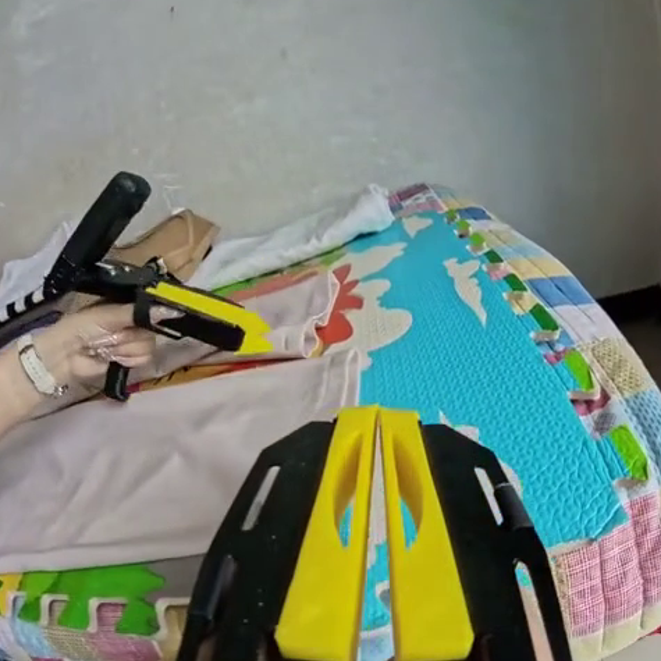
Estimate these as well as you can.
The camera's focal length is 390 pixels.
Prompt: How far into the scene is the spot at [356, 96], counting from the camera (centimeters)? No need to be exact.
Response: about 129 centimeters

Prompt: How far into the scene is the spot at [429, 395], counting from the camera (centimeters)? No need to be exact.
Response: about 42 centimeters

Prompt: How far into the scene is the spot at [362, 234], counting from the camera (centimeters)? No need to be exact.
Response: about 101 centimeters

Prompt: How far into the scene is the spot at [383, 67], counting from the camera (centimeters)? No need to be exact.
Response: about 124 centimeters

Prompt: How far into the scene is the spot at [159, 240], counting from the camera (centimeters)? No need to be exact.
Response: about 120 centimeters

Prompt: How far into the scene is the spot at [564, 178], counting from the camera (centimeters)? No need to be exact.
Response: about 139 centimeters

